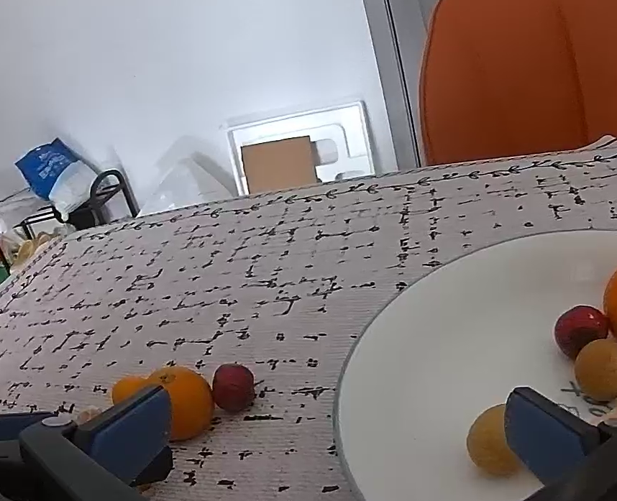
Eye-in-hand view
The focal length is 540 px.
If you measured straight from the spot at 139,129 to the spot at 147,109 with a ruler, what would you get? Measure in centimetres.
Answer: 8 centimetres
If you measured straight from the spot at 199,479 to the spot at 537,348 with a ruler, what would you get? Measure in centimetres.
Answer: 17 centimetres
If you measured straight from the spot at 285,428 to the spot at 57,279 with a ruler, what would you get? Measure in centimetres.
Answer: 34 centimetres
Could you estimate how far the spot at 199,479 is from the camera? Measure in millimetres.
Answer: 229 millimetres
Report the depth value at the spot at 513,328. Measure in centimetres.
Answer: 25 centimetres
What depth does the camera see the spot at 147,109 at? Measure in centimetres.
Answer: 183 centimetres
